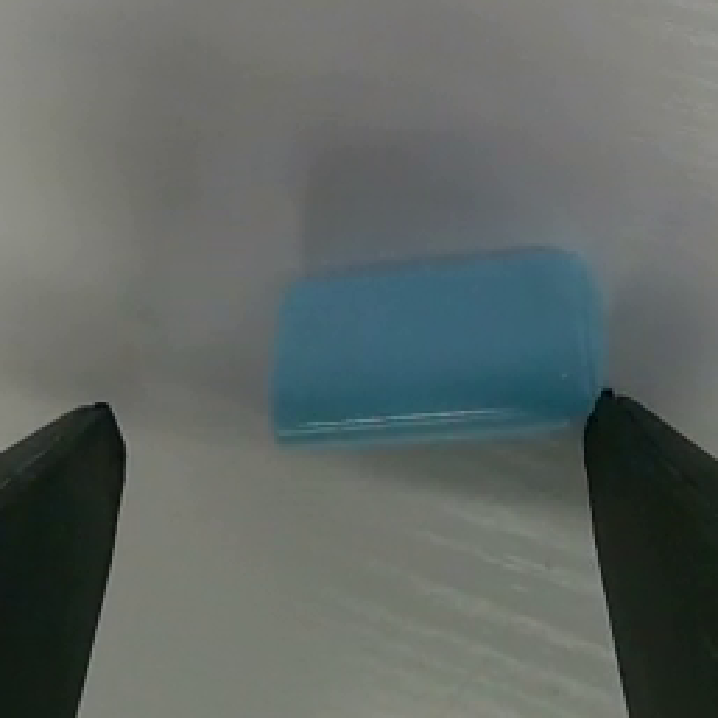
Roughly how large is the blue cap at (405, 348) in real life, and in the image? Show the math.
Physical span ~ 4.3 cm
Endpoints: (271, 358), (605, 334)
Apparent span = sqrt((605 - 271)**2 + (358 - 334)**2) = 335 px
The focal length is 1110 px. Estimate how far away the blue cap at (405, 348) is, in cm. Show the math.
Distance from the camera = focal length * physical span / apparent span = 1110 * 4.3 / 335 = 14.2 cm
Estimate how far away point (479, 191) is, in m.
0.140
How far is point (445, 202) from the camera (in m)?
0.142
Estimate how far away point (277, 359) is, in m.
0.145
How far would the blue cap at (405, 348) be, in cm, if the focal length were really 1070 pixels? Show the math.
Distance from the camera = focal length * physical span / apparent span = 1070 * 4.3 / 335 = 13.7 cm
